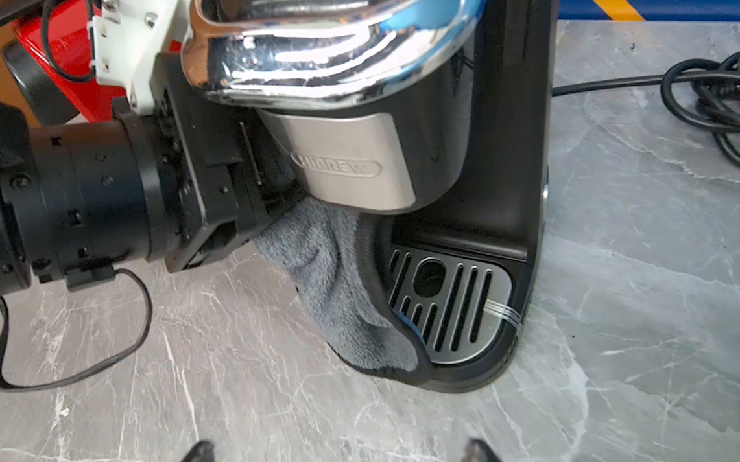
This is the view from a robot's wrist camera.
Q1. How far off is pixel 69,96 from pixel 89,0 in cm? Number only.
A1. 12.1

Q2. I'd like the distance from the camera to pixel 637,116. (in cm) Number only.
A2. 36.3

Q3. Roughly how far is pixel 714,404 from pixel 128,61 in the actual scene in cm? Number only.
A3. 33.7

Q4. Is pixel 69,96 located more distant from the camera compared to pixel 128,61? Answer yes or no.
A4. yes

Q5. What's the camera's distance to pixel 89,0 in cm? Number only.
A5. 19.4

